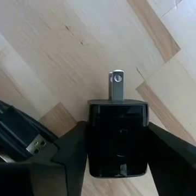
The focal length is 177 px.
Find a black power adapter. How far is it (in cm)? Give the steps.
Position in the image: (117, 143)
Opposite edges: (118, 69), (118, 177)
Span in pixels = 177 - 69 = 108 px
Real span ≈ 5.6 cm
Depth = focal length × real span / span in pixels = 177 × 5.6 / 108 = 9.2 cm
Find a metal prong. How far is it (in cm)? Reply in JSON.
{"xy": [116, 83], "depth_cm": 9.6}
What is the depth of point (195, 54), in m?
0.126
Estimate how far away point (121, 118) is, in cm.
8.7
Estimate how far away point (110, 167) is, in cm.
8.8
